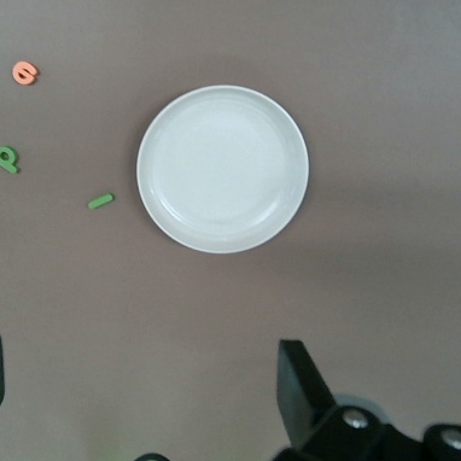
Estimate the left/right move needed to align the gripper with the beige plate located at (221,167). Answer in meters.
Looks like 0.069 m to the right.

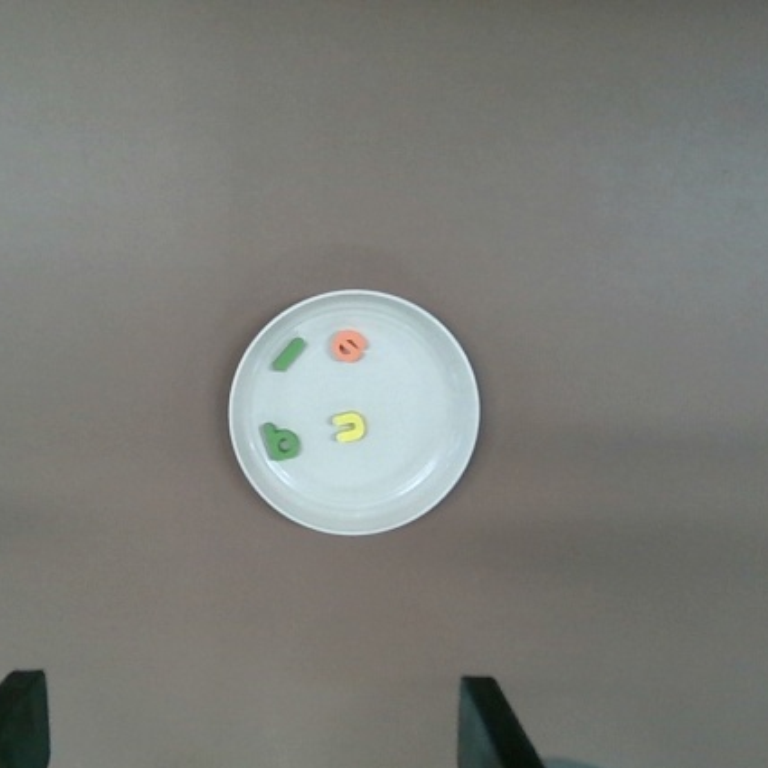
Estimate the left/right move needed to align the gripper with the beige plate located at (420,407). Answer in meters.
Looks like 0.107 m to the right.

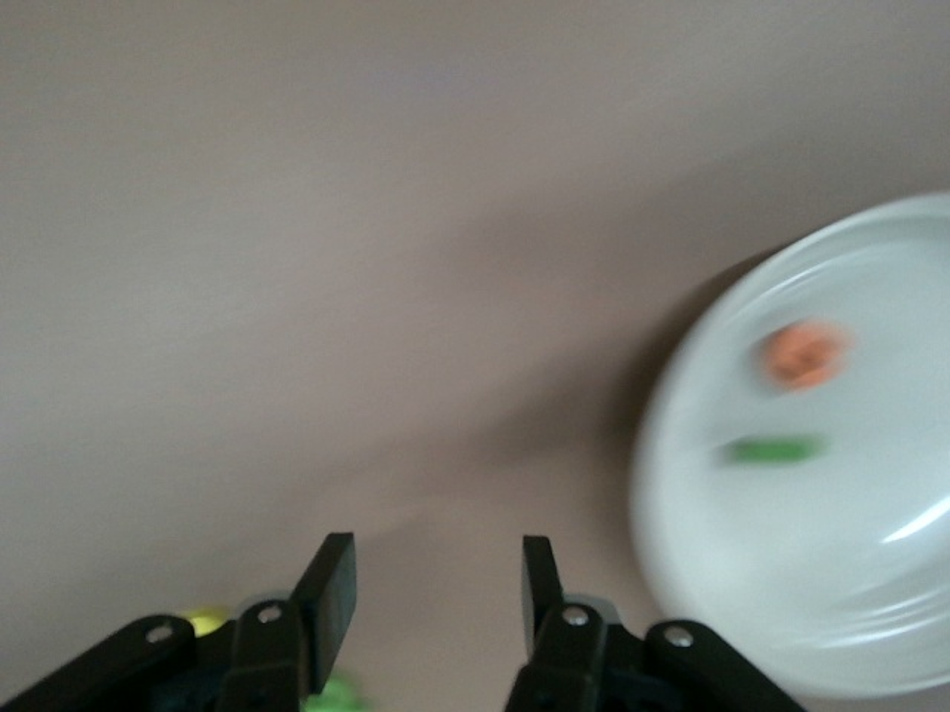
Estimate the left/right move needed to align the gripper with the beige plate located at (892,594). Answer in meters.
Looks like 0.192 m to the right.

